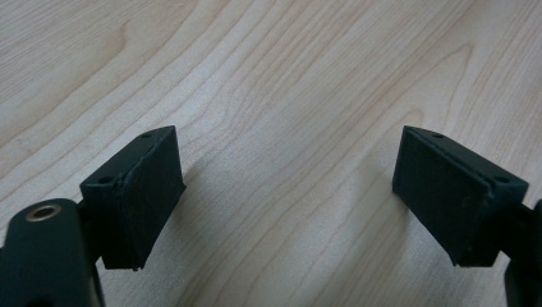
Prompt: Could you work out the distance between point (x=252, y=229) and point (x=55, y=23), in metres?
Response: Looks like 0.14 metres.

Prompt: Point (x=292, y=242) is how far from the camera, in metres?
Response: 0.10 metres or so.

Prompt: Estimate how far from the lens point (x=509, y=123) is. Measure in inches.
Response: Estimated at 5 inches.

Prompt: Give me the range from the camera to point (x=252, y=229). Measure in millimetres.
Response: 101 millimetres.

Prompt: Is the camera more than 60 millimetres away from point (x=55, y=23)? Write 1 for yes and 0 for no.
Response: 1

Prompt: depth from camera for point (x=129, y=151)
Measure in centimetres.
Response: About 8 centimetres.

